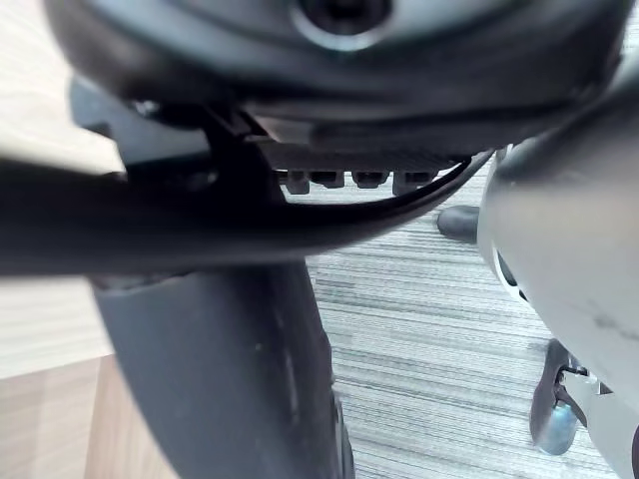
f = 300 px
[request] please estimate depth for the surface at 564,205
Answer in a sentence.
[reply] The distance from the camera to the surface at 564,205 is 93 millimetres.
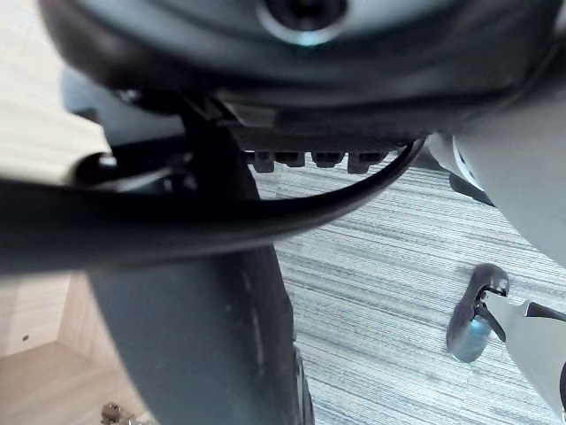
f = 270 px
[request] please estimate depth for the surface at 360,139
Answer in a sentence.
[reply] The distance from the camera to the surface at 360,139 is 76 millimetres.
